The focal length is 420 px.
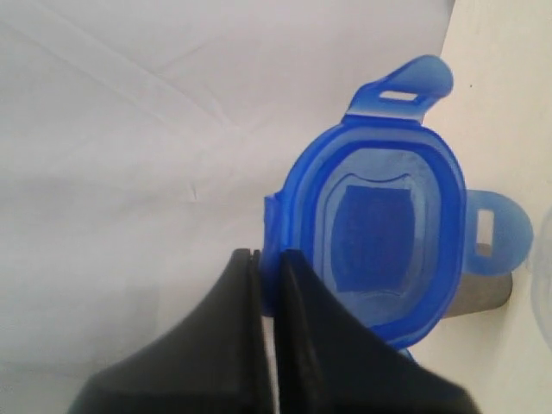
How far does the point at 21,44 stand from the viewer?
37.0 centimetres

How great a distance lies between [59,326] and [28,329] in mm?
30

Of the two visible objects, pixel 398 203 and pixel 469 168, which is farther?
pixel 469 168

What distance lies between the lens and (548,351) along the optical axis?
0.347 metres

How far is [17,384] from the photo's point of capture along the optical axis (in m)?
0.454

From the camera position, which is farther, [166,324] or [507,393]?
[166,324]

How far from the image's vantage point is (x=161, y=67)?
0.407 meters

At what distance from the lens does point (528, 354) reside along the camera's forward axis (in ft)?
1.200

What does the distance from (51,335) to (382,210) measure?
41.9 centimetres

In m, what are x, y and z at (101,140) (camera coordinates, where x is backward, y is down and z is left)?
(-0.412, -0.046, 0.167)

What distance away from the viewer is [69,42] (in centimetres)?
38.0

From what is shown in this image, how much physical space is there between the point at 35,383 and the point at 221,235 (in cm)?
25.1

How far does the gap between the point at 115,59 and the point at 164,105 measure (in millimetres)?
59

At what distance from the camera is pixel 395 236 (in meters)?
0.171

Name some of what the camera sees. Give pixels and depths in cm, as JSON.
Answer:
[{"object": "blue lid", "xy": [379, 234], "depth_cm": 16.8}]

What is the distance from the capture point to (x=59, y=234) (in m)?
0.425

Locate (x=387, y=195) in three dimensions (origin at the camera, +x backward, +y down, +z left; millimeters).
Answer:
(-167, 3, -44)
